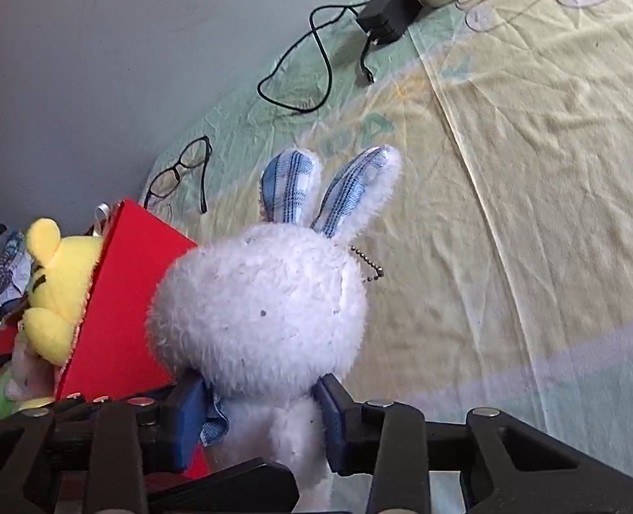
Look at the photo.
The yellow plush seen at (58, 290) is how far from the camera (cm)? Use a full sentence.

Along the camera's viewing axis, the yellow plush seen at (58, 290) is 29.0 centimeters out.

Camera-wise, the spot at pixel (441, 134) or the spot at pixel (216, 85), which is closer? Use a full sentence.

Weighing the spot at pixel (441, 134) against the spot at pixel (216, 85) for camera distance, the nearer is the spot at pixel (441, 134).

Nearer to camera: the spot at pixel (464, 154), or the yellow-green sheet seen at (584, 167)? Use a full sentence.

Between the spot at pixel (464, 154) and the yellow-green sheet seen at (584, 167), the one closer to the camera is the yellow-green sheet seen at (584, 167).

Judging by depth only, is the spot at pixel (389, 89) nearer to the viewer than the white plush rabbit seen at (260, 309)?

no

